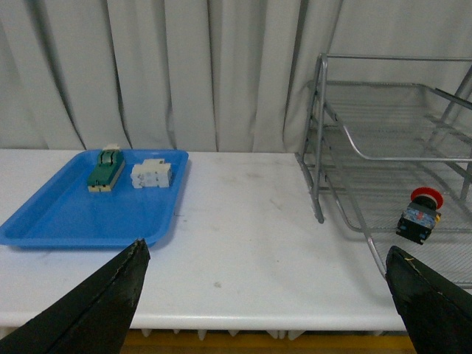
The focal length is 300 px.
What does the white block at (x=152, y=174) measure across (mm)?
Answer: 81 mm
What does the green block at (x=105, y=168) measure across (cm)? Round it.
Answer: 6 cm
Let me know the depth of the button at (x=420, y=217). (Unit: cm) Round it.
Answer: 35 cm
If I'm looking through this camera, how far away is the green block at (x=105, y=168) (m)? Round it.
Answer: 0.63 m
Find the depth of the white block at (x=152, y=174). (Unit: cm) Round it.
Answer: 61 cm
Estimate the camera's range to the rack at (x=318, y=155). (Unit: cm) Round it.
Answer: 56 cm
